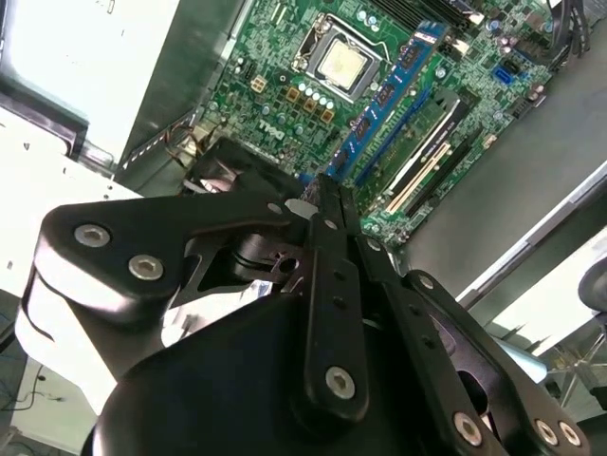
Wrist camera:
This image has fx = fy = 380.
How far from the spot at (229, 62) is the spot at (44, 380), in centimetres? Round it.
206
How far from the spot at (413, 150) is the spot at (430, 260), in centimetres? Round it.
11
How far from the spot at (521, 193) is the spot at (589, 397), in centimetres? Round it.
169
Tell me: the spot at (229, 62) or the spot at (44, 380), which is nearer the camera?
spot at (229, 62)
depth of the spot at (358, 202)
Use centimetres. Round it.
34
Camera distance of the spot at (521, 193), in centimetres? Round it.
26
Determine whether the spot at (589, 397) or the spot at (413, 150) is closer to the camera.
spot at (413, 150)
